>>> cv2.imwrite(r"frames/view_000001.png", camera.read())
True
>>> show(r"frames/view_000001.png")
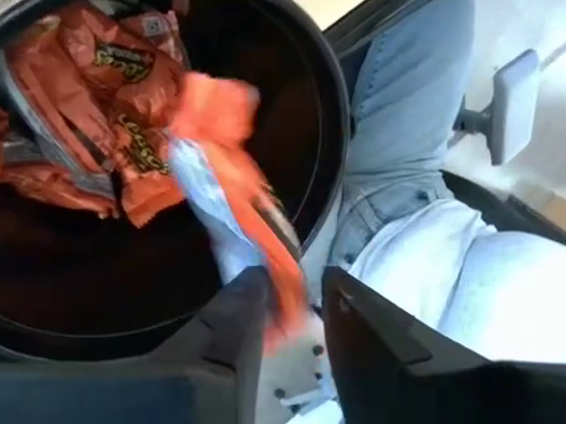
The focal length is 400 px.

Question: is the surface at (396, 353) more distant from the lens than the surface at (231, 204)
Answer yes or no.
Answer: no

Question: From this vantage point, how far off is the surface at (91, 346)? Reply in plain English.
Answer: Roughly 6.5 in.

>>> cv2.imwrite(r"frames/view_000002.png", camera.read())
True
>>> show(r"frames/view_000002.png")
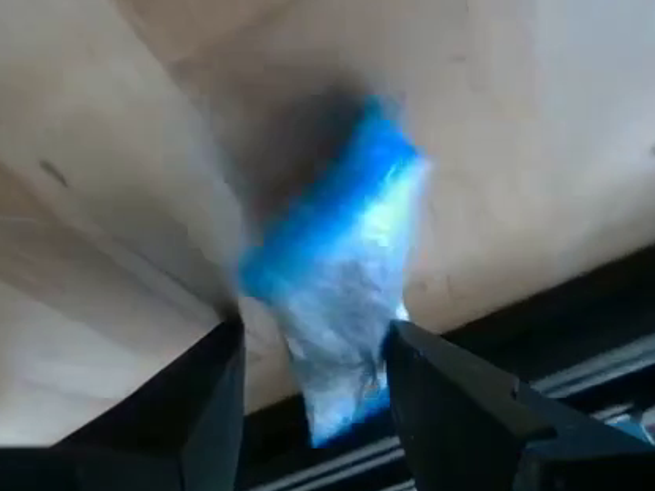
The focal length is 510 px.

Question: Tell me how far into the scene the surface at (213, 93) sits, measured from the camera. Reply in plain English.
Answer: Roughly 2.5 in from the viewpoint.

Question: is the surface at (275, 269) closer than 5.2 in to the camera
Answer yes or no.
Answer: yes

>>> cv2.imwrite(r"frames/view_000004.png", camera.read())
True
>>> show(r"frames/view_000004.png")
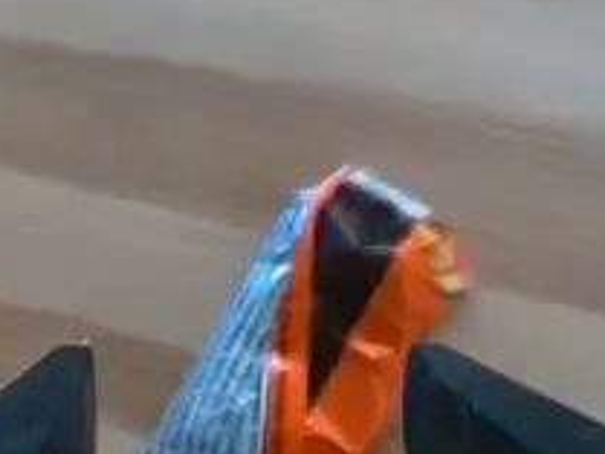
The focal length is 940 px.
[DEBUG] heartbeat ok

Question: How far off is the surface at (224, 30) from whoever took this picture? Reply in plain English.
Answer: It's about 7.7 in away.

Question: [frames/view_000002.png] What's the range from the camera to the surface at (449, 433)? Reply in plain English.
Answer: Close to 3.1 in.

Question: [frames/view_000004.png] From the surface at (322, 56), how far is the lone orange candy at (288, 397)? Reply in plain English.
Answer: Straight line: 2.8 in.

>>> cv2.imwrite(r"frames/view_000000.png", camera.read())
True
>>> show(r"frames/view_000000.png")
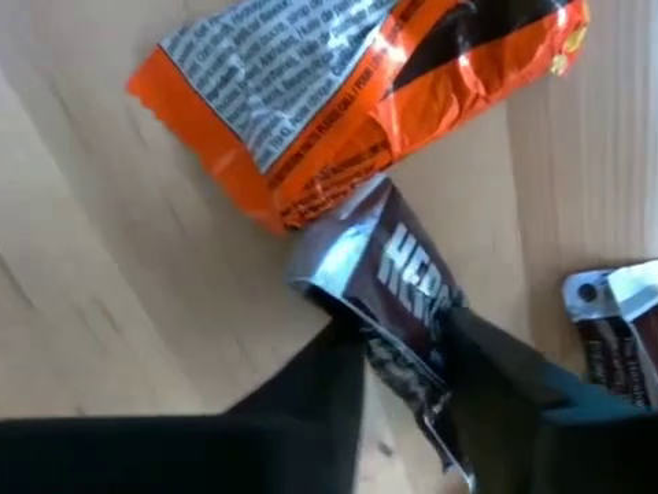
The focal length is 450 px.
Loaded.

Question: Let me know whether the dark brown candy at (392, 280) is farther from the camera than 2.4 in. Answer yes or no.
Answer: yes

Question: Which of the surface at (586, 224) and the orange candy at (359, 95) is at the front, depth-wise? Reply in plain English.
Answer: The orange candy at (359, 95) is nearer the lens.

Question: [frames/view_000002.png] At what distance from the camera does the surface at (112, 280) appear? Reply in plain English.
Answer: It's about 3.4 in away.

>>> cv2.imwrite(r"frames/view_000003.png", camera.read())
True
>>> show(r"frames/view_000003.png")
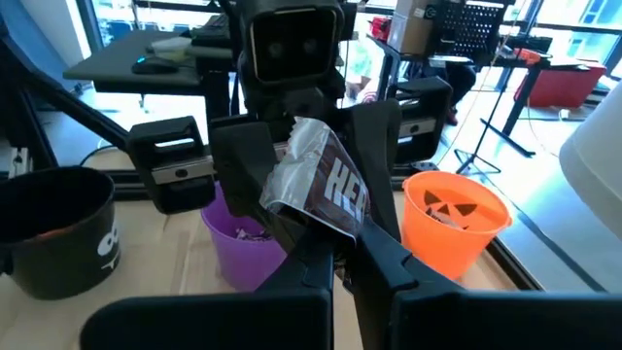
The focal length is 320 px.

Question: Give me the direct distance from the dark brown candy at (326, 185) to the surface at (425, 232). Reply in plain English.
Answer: 15.4 in or so.

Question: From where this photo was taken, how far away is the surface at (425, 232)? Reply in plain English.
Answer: Around 17.5 in.

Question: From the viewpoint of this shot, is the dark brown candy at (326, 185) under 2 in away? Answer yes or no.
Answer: no

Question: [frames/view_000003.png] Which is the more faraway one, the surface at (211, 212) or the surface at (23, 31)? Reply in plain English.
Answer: The surface at (23, 31), it's more distant.

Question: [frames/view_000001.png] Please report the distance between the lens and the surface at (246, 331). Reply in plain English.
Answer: I'd say 2.7 in.

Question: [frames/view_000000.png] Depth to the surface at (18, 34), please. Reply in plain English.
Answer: Looks like 2.9 in.

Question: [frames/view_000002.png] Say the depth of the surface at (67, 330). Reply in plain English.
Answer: The depth is 3.7 in.

